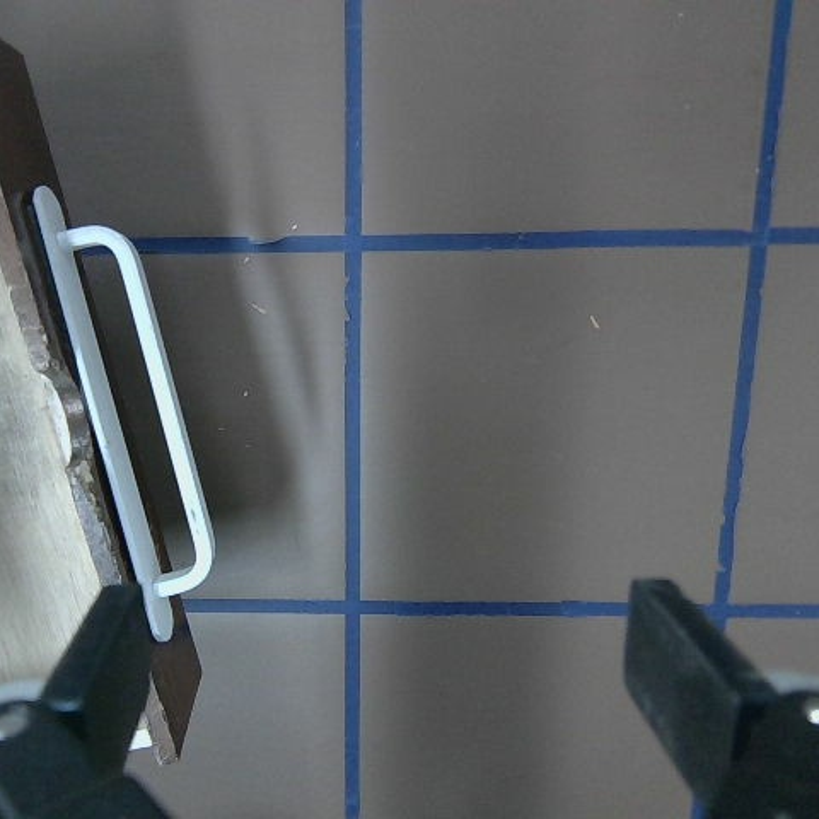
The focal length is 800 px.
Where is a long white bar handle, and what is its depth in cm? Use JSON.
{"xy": [62, 243], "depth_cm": 33.5}
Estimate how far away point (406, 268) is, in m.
0.477
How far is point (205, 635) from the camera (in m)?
0.537
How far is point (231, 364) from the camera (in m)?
0.496
